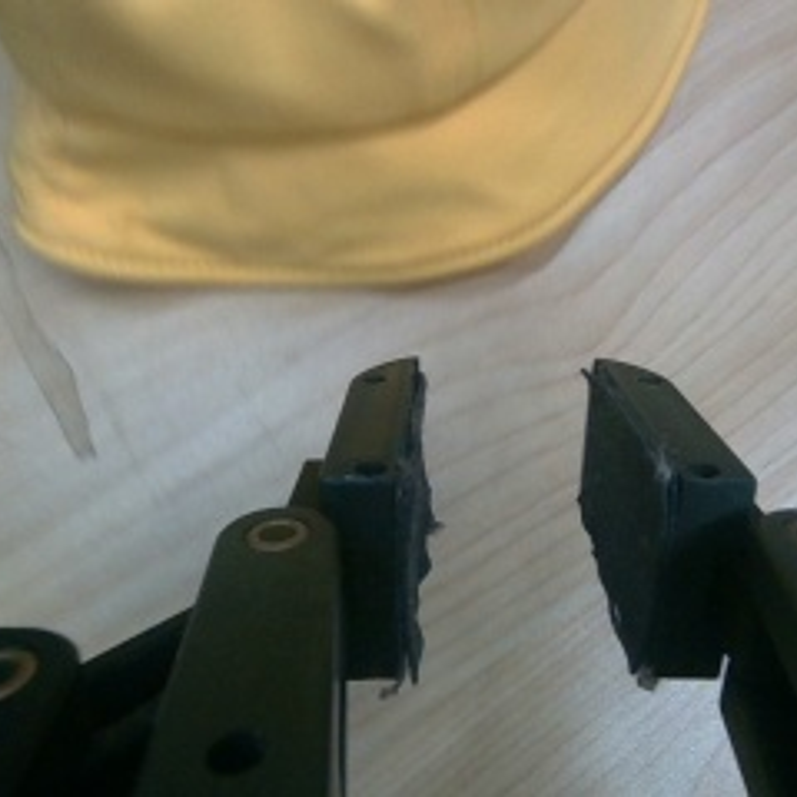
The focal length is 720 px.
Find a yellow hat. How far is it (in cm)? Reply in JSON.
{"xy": [350, 151], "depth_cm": 15.5}
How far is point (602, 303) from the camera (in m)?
0.184
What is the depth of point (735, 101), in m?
0.199
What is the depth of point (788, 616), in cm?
6.3
